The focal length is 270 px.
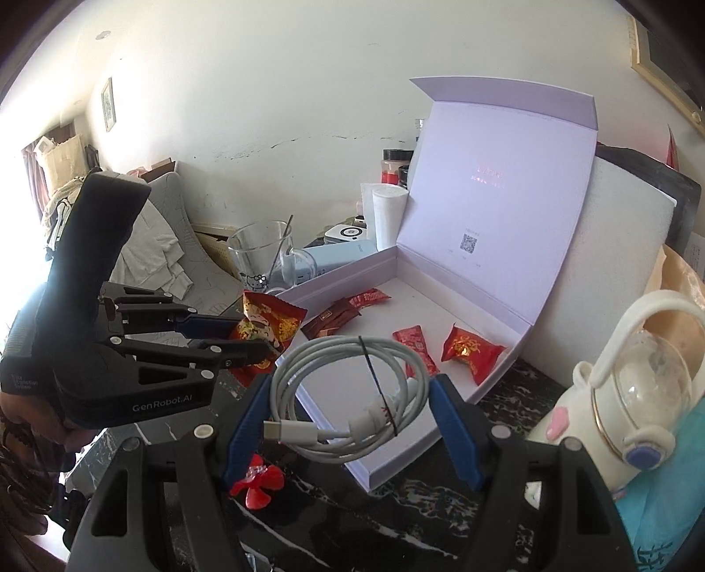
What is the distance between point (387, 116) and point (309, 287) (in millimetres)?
381

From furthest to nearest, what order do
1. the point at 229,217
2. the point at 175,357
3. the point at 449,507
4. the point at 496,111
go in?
the point at 229,217
the point at 496,111
the point at 449,507
the point at 175,357

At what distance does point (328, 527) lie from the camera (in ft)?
0.534

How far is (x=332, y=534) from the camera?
6.21 inches

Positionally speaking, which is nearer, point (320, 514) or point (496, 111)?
point (320, 514)

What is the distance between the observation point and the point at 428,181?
317 mm

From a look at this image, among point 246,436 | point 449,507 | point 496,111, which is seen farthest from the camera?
point 496,111

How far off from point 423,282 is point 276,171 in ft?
1.729

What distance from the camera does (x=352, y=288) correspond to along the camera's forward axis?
1.207 feet

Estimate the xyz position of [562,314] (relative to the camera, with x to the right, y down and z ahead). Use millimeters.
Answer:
(220, 11, 218)

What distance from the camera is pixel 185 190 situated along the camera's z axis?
2.975ft

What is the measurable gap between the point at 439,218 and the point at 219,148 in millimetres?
758

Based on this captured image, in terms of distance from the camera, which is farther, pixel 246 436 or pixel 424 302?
pixel 424 302

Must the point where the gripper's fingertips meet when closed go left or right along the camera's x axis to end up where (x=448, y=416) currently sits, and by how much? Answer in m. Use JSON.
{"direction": "right", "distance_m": 0.036}

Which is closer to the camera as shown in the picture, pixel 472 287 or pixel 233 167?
pixel 472 287

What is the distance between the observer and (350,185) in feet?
1.870

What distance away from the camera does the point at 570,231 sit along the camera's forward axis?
0.624 ft

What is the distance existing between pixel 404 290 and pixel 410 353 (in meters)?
0.272

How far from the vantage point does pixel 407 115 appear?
41.2 cm

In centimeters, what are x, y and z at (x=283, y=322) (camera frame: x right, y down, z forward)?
(-5.1, 1.4, 19.9)

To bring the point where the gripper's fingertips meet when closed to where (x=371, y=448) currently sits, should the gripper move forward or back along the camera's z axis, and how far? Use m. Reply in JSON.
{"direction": "back", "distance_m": 0.022}

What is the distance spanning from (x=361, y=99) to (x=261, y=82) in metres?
0.296

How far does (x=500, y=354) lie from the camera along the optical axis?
10.16 inches

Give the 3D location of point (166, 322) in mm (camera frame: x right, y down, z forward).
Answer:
(-128, 12, 156)

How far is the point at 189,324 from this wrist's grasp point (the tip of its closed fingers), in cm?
12.0

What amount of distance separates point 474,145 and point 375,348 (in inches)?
11.02

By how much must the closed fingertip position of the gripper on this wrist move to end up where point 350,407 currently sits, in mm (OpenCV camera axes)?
(-2, 64, 124)
